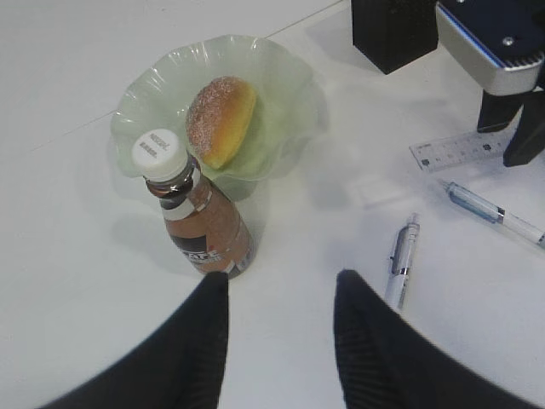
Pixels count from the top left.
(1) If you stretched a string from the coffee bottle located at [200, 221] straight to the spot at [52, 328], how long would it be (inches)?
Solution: 8.0 inches.
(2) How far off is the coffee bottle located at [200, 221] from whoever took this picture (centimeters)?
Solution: 30.6 centimeters.
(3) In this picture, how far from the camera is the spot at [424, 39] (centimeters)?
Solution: 47.1 centimeters.
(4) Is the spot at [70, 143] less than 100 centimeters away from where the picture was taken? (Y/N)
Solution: Y.
